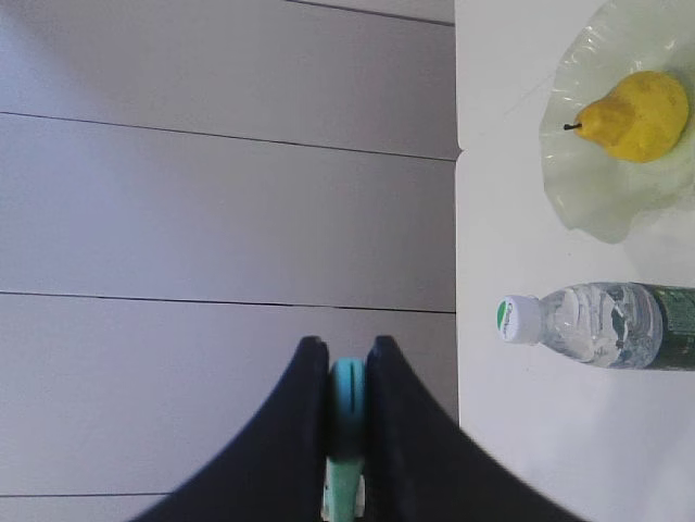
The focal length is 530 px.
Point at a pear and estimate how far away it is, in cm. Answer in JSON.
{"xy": [634, 114], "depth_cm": 44.0}
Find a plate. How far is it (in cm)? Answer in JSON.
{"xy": [592, 190], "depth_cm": 52.4}
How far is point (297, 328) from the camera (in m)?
1.43
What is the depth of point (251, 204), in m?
1.43
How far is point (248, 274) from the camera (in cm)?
141.7
